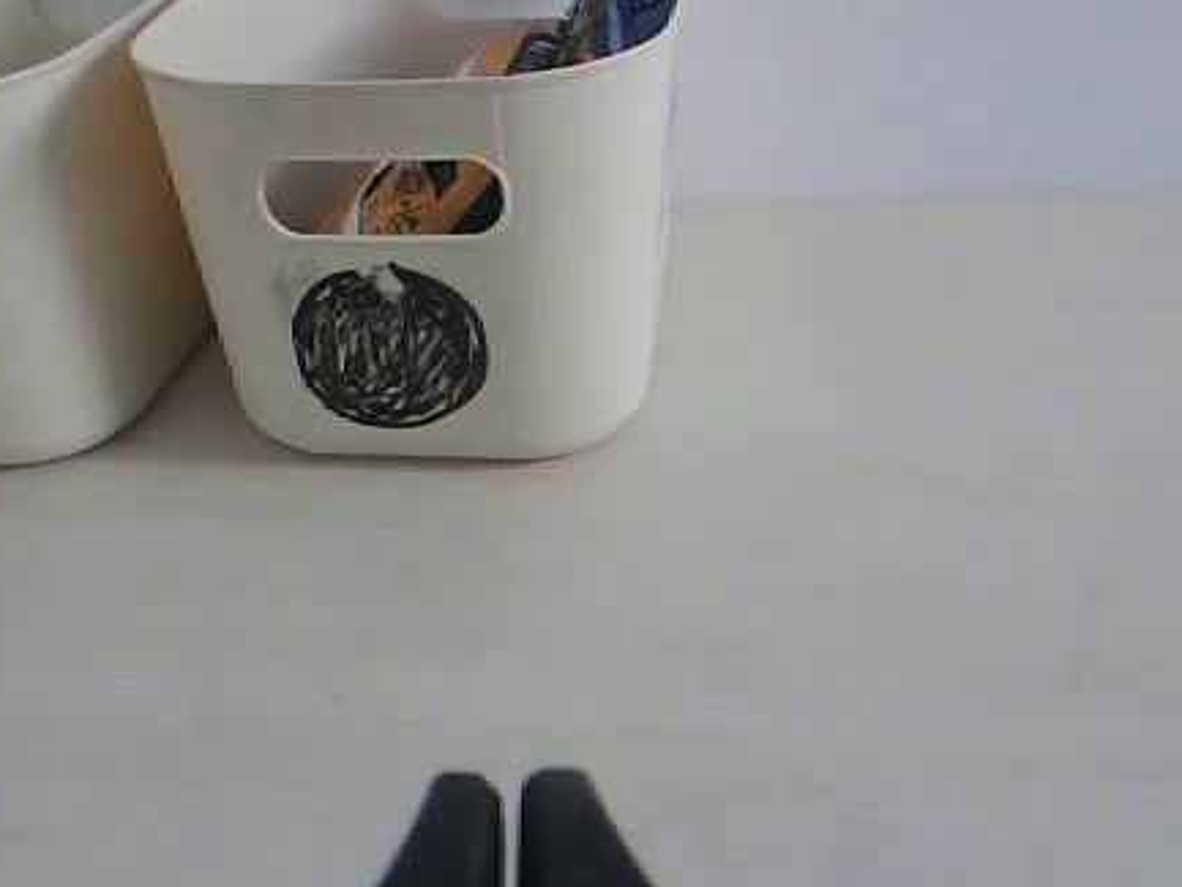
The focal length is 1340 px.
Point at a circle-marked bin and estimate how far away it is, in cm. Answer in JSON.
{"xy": [307, 55], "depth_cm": 59.4}
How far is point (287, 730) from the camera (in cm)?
38.4
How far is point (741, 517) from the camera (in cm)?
45.0
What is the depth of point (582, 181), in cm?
41.8
